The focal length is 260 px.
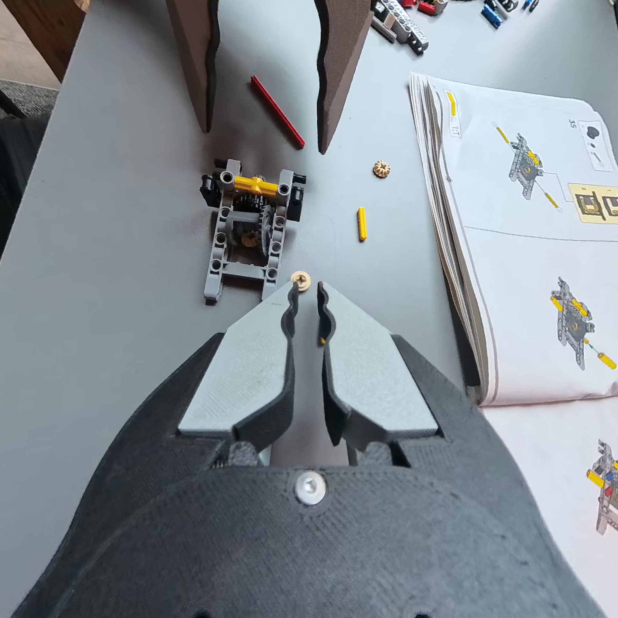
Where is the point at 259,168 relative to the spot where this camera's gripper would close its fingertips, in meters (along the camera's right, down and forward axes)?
(-0.033, -0.082, 0.026)

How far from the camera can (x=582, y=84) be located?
0.860 ft

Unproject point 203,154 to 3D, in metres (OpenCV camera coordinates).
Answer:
(-0.070, -0.103, 0.173)

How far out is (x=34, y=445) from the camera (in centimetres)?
12.4

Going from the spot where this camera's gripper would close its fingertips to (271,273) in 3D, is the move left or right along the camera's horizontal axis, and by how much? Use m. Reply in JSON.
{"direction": "left", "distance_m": 0.022}

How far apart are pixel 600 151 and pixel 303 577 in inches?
15.37

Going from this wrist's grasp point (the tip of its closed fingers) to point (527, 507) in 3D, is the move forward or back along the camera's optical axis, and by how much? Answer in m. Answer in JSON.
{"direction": "back", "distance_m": 0.102}

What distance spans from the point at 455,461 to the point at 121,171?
21.6cm

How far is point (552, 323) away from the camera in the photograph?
0.180 meters

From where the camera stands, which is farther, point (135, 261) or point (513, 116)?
point (513, 116)

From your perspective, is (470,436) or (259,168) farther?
(259,168)

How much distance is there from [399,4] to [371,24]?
0.101 ft

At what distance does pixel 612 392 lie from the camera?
177mm

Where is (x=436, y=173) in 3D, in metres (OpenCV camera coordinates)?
(0.099, -0.105, 0.201)

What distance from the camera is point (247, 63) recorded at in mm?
195

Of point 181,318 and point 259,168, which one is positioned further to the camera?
point 259,168

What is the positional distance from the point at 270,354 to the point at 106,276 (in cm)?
12.2

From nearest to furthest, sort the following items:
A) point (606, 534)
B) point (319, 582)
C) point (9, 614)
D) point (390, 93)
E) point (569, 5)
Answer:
point (319, 582) < point (9, 614) < point (606, 534) < point (390, 93) < point (569, 5)

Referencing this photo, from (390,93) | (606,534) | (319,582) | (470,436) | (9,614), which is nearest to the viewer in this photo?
(319,582)

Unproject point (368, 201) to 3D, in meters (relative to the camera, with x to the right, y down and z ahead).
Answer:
(0.043, -0.078, 0.188)

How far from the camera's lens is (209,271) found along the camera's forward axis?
0.490 feet

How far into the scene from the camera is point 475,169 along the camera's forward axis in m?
0.205

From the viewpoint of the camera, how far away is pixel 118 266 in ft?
0.487

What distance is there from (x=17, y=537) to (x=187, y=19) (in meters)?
0.246

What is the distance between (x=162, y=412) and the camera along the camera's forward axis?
68 millimetres

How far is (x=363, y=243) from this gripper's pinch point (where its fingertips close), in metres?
0.057

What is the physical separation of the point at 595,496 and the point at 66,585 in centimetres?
26.4
